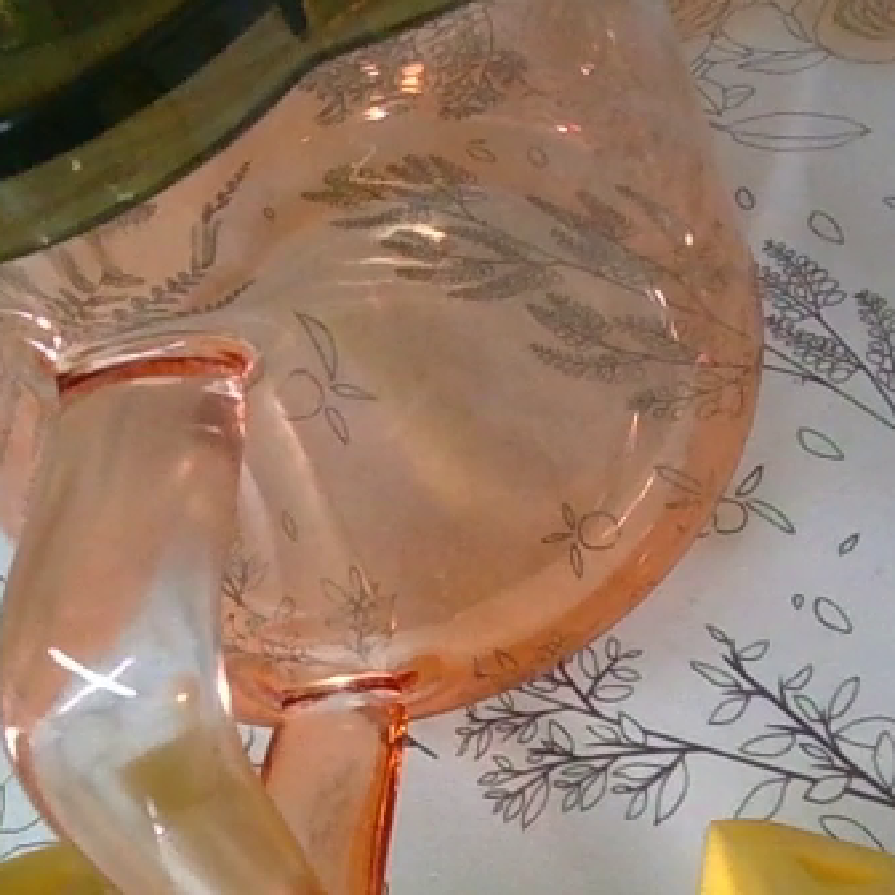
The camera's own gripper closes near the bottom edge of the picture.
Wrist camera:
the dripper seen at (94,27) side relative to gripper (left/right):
left
